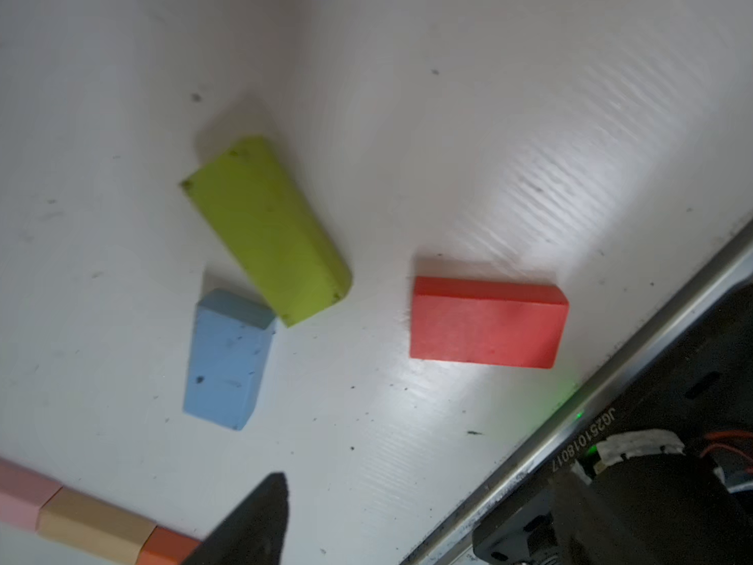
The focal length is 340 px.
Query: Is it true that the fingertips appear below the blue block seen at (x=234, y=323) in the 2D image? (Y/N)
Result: Y.
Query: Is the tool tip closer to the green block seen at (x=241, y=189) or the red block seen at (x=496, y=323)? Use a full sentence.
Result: Among the green block seen at (x=241, y=189) and the red block seen at (x=496, y=323), the end effector's fingertips are closer to the red block.
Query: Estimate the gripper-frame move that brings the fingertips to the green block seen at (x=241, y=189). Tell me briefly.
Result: It's 6.2 centimeters left, 6.7 centimeters up and 6.0 centimeters forward.
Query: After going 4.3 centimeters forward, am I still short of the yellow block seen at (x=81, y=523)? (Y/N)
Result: Y
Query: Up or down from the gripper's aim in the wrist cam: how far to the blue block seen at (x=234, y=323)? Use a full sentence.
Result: In the tool frame, the up-or-down offset from the tool line to the blue block seen at (x=234, y=323) is 1.6 centimeters up.
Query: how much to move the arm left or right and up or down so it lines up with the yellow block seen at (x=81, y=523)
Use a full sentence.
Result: Relative to where the gripper currently aims, the yellow block seen at (x=81, y=523) lies 20.7 centimeters left and 12.0 centimeters down.
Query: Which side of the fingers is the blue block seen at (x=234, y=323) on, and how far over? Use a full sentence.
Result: The horizontal offset in the image from the tool tip to the blue block seen at (x=234, y=323) is 7.7 centimeters left.
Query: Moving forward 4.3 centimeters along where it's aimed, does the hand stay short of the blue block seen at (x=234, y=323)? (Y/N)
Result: Y
